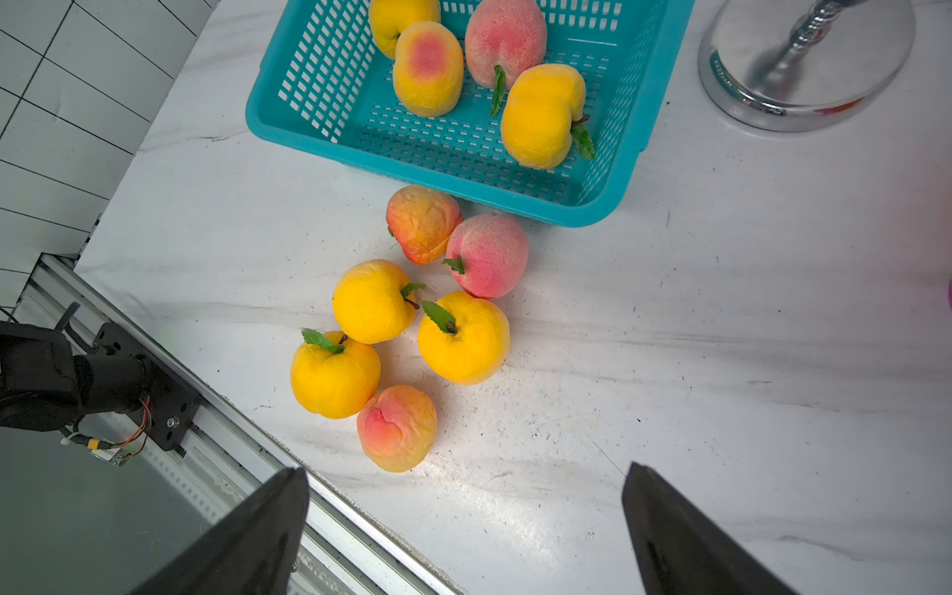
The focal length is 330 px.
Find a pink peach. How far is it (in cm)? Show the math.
Location: (398, 416)
Endpoints: (366, 403), (429, 450)
Span in pixels = sqrt((429 - 366)^2 + (450 - 403)^2) = 79 px
Physical span: about 6.5 cm
Depth = focal length * physical span / span in pixels = 330 * 6.5 / 79 = 27.2 cm
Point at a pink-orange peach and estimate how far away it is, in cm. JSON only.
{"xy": [424, 215], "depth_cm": 30.5}
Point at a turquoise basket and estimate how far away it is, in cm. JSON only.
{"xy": [325, 108], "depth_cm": 38.2}
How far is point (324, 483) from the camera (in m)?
0.346
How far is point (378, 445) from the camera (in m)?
0.268
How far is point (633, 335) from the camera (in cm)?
30.1
